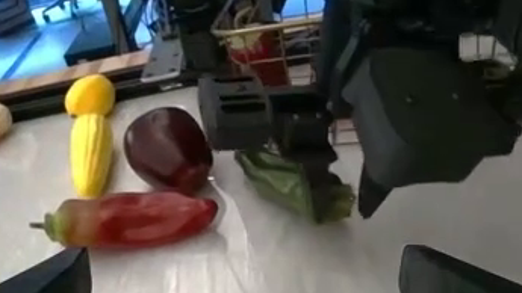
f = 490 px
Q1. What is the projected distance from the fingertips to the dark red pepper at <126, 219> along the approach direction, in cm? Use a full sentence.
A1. Along the tool axis, the dark red pepper at <126, 219> sits beyond the tool tip by 23.7 cm.

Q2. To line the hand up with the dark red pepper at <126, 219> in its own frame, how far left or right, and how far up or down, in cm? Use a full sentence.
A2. The alignment correction needed for the dark red pepper at <126, 219> in the gripper's own frame is 6.6 cm to the left and 9.2 cm down.

